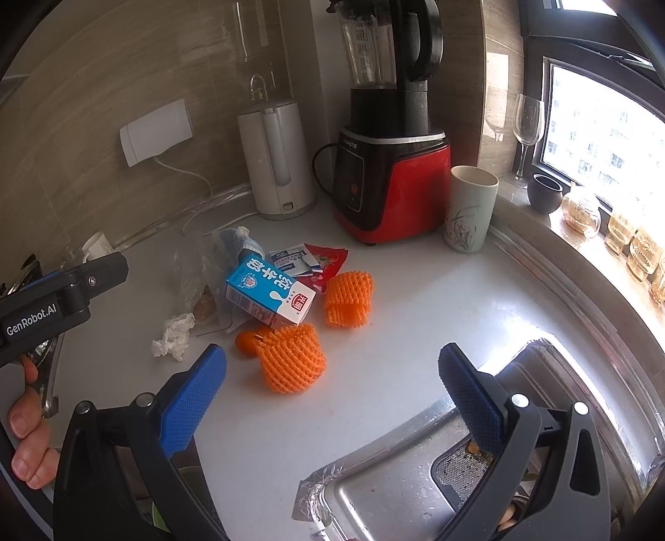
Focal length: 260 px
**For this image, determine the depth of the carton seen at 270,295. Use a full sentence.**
The z-distance from the camera to the carton seen at 270,295 is 0.314 m.

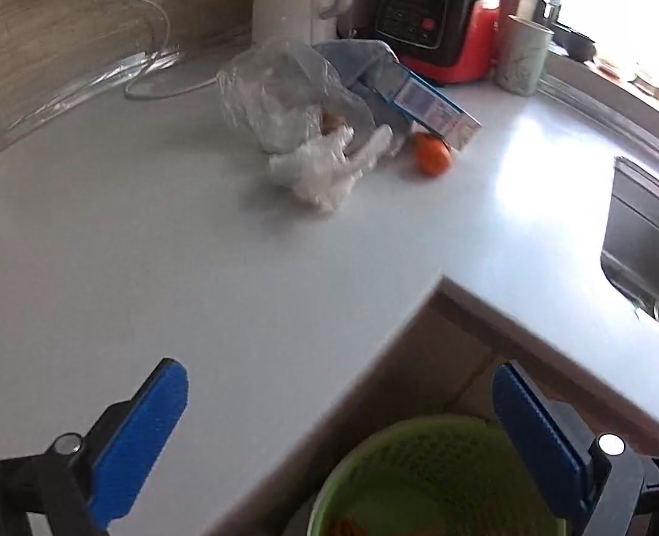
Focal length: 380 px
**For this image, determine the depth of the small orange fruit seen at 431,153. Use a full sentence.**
The z-distance from the camera to the small orange fruit seen at 431,153 is 0.347 m.

